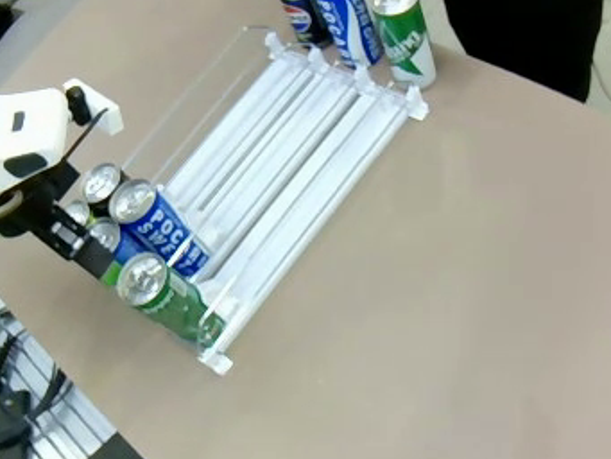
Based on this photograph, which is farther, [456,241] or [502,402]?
[456,241]

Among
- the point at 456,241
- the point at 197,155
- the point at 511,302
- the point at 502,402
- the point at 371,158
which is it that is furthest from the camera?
the point at 197,155

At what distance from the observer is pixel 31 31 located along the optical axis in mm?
2772

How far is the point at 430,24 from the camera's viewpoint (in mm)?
1997

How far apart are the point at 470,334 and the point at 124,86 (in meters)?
0.631

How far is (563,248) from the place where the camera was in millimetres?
616

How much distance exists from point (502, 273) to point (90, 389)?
0.476 m

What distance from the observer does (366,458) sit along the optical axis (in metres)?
0.583

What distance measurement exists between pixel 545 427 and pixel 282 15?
0.649 meters

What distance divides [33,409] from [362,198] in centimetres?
59.7

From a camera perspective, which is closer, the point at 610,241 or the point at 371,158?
the point at 610,241

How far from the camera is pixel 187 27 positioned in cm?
96.1

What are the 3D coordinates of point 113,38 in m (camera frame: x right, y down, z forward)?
(-0.312, -0.319, 1.018)

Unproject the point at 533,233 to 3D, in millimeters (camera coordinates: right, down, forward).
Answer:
(230, 2, 633)

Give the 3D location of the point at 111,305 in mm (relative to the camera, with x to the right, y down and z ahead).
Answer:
(-234, 90, 761)

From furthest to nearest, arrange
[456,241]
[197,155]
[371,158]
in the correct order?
1. [197,155]
2. [371,158]
3. [456,241]

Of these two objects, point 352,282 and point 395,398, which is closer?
point 395,398

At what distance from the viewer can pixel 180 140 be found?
0.849 m

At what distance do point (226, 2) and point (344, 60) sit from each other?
26.4 cm

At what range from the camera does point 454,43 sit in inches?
75.80

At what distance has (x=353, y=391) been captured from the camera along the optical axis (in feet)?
2.025

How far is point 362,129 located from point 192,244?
0.236m

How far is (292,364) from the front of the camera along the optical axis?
2.134 feet
